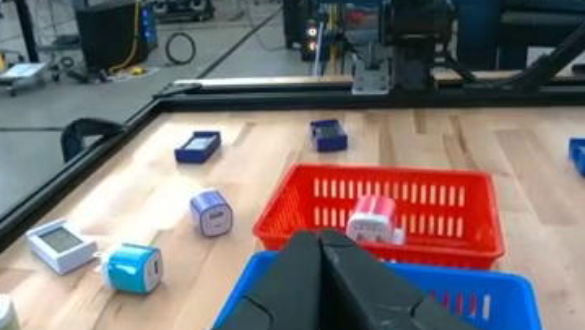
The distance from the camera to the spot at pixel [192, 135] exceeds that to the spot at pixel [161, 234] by 0.179 m.
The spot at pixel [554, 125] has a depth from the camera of 0.623 m.
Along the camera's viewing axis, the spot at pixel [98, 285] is 0.392 m out.
